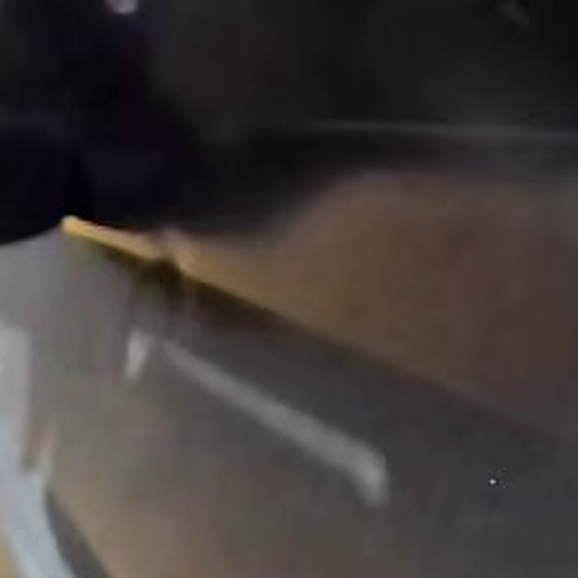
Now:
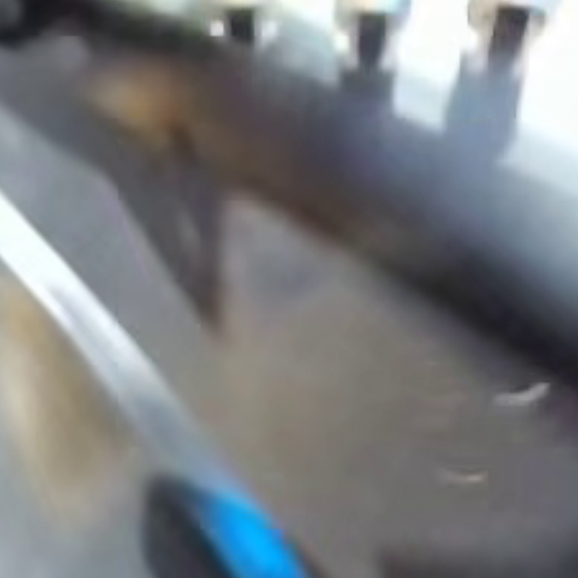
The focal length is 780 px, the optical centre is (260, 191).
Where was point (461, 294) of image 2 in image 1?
moved
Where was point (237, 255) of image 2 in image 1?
moved
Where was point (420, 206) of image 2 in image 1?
moved
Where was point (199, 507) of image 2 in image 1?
moved
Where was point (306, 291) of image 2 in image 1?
moved
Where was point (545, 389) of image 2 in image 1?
moved
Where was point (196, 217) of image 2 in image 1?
moved
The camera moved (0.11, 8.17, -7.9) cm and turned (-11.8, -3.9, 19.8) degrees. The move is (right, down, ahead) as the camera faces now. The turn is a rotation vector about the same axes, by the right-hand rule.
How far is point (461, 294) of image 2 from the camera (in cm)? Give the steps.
Same point in image 1: it moved, so can't triangulate
Depth by eye: about 6.8 cm
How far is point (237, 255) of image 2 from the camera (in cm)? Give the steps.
Same point in image 1: it moved, so can't triangulate
Depth by eye: about 7.8 cm
